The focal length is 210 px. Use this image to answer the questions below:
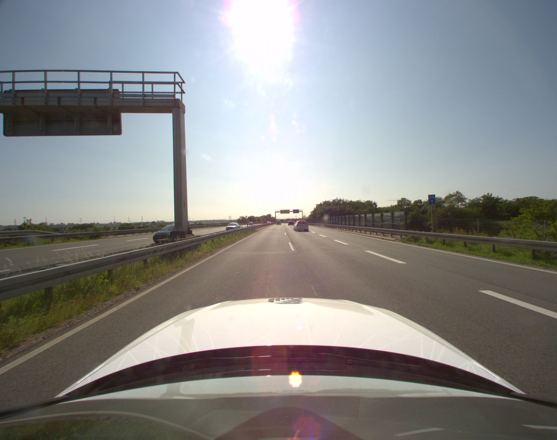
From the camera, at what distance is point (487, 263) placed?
7.39 m

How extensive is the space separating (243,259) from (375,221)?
18217 millimetres

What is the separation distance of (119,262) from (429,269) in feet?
27.7

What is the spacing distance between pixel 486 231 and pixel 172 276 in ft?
53.7

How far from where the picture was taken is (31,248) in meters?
14.5

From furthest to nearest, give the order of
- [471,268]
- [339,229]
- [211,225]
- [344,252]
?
[211,225], [339,229], [344,252], [471,268]

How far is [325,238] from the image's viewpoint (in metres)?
17.4

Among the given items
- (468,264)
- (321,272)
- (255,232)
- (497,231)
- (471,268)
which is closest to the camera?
(321,272)

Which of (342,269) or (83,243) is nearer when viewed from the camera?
(342,269)

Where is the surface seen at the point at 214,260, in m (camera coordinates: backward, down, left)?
(-8.08, 1.61, 2.63)

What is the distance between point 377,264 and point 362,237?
11.5 metres

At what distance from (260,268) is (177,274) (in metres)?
2.45

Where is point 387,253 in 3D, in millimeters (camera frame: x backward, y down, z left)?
(-9565, 1558, -4807)

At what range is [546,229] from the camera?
7.77 m

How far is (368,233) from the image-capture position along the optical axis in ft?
70.0

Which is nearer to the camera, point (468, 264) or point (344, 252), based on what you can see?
point (468, 264)

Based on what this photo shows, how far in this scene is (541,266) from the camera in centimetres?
670

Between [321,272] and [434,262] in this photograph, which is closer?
[321,272]

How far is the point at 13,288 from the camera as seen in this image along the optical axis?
2.99 m

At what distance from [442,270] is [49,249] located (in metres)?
21.3

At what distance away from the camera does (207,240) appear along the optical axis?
35.7 ft

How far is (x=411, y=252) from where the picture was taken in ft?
32.4

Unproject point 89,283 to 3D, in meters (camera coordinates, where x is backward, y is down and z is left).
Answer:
(-4.41, 1.35, 4.07)
